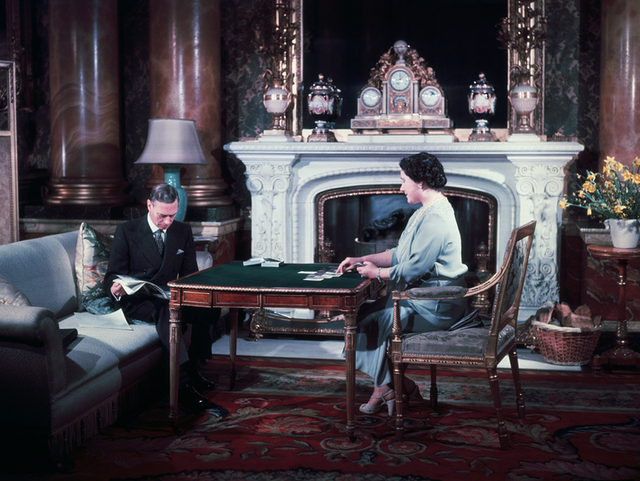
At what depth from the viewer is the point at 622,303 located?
4626 millimetres

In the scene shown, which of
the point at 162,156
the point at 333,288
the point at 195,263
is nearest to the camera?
the point at 333,288

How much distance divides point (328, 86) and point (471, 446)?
3.36 meters

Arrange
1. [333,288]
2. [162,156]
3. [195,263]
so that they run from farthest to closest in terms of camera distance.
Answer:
[162,156], [195,263], [333,288]

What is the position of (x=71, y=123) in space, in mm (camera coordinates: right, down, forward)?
(-2058, -964, 5647)

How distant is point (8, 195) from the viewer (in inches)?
187

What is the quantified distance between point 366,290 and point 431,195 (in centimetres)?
61

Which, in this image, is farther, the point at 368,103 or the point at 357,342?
the point at 368,103

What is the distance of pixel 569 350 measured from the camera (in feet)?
15.0

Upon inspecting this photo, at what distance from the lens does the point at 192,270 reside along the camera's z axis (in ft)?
13.1

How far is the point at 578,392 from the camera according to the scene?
403 centimetres

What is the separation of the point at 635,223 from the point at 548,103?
1.38 metres

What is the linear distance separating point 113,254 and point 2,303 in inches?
32.1

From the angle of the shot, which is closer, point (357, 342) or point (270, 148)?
point (357, 342)

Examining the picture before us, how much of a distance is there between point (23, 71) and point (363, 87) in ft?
9.85

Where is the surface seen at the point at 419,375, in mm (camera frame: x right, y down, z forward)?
(643, 866, 4371)

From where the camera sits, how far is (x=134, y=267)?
12.6ft

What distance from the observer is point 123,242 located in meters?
3.81

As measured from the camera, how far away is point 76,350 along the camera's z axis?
324 cm

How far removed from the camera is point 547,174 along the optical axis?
514 cm

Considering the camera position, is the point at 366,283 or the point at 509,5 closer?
the point at 366,283

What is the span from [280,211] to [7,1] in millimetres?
3025

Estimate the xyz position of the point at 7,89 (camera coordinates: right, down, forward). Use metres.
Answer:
(-2.16, -1.04, 4.71)
